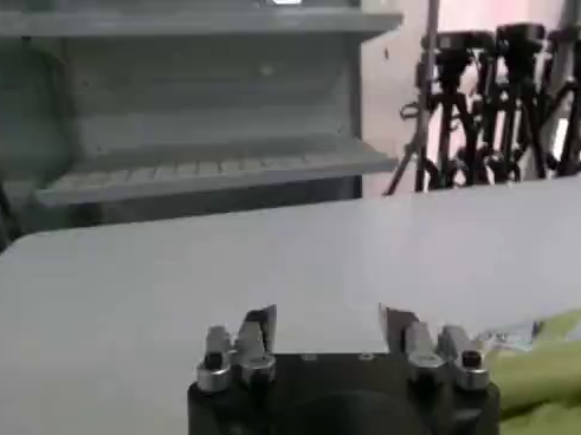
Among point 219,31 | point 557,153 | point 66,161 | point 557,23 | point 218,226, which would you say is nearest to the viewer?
point 218,226

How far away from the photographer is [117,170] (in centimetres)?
107.2

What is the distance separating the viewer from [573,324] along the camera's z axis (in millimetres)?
303

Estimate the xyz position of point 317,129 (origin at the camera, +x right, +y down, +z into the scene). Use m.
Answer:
(0.097, -0.309, 1.372)

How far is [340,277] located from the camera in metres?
0.395

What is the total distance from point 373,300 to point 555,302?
0.535 ft

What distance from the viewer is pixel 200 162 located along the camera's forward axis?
3.670 ft

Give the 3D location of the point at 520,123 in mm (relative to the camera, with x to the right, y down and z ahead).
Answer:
(857, -351, 1419)

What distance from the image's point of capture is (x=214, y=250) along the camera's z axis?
466 millimetres

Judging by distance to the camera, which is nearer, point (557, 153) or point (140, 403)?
point (140, 403)

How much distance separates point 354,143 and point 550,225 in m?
0.812

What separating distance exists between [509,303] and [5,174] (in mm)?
940

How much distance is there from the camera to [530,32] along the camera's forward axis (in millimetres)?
1199

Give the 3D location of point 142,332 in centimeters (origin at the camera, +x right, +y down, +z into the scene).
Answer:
(-12.3, 9.6, 32.8)

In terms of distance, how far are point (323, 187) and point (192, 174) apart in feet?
1.781

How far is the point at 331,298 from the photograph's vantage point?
36.2 cm

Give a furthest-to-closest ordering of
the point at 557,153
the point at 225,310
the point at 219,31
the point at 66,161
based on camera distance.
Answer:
the point at 557,153
the point at 66,161
the point at 219,31
the point at 225,310

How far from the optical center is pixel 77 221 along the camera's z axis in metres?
1.236

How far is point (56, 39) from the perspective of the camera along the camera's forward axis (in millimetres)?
1114

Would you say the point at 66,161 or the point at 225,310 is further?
the point at 66,161

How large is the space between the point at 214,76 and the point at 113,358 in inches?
43.42

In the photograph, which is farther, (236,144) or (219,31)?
(236,144)

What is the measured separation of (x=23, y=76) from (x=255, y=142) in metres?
0.634
